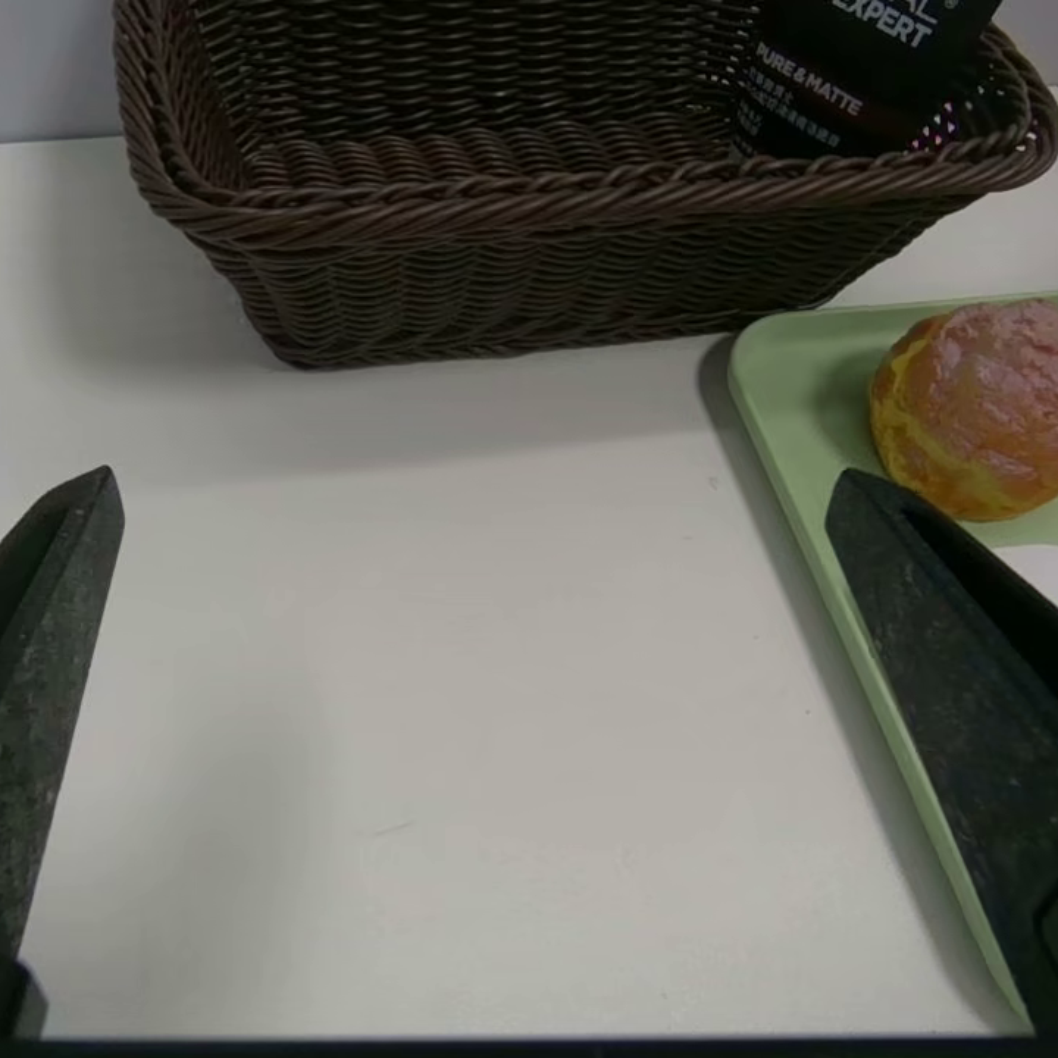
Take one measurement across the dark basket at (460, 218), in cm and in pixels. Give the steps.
True span ≈ 26.7 cm
Opposite edges: (137, 183), (1026, 183)
Apparent span = 1026 - 137 = 889 px
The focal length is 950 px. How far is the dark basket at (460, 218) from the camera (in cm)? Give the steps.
Depth = focal length × true span / apparent span = 950 × 26.7 / 889 = 28.5 cm
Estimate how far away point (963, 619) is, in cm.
9.1
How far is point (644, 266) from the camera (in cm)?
31.8
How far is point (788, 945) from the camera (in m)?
0.25
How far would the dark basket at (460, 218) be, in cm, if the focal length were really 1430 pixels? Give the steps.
Depth = focal length × true span / apparent span = 1430 × 26.7 / 889 = 42.9 cm
